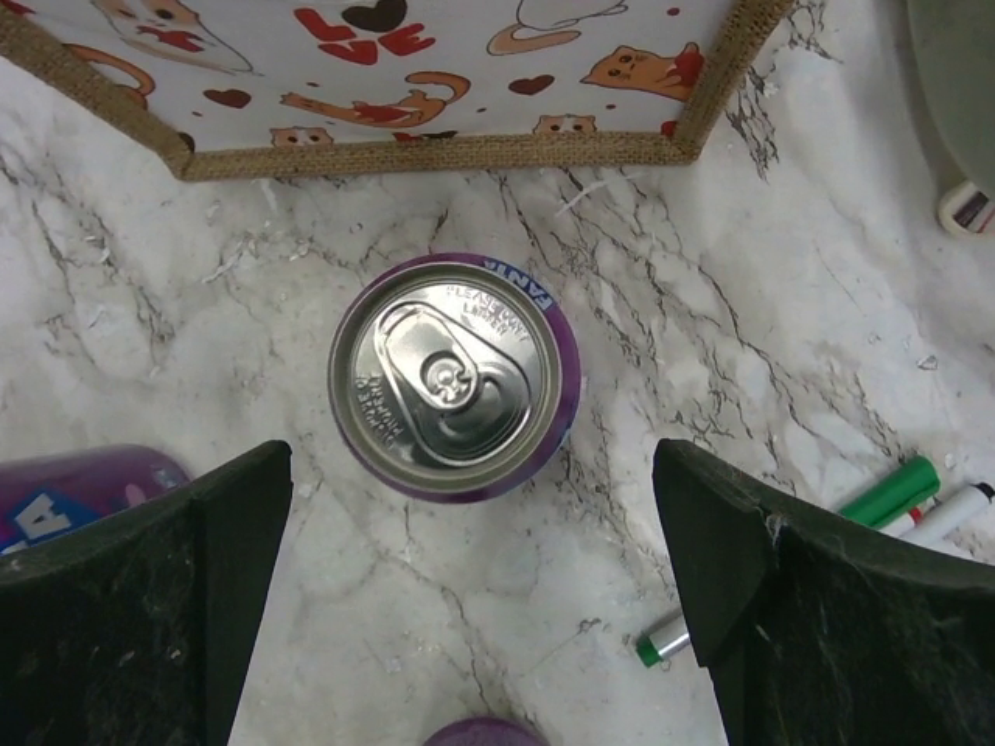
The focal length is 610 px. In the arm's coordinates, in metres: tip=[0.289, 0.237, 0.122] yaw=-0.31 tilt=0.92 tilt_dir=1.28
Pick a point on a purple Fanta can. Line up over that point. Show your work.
Purple Fanta can: pixel (53, 496)
Spot straight below the gripper: (472, 450)
Offset right in the image ≈ -0.129 m
Offset up in the image ≈ -0.017 m
Image right, in the arm's axes = (cos(yaw), sin(yaw)) = (cos(-0.31), sin(-0.31)) = (0.952, -0.305)
Image up, in the arm's axes = (-sin(yaw), cos(yaw)) = (0.305, 0.952)
Move = offset right * image right + offset up * image up = -0.129 * (0.952, -0.305) + (-0.017) * (0.305, 0.952) = (-0.128, 0.023) m
Goal = tip + move = (0.289, 0.237) + (-0.128, 0.023) = (0.161, 0.260) m
Distance to move = sqrt((-0.128)^2 + 0.023^2) = 0.130 m
Lined up before moving (within 0.02 m)? 0.130 >= 0.02, so no
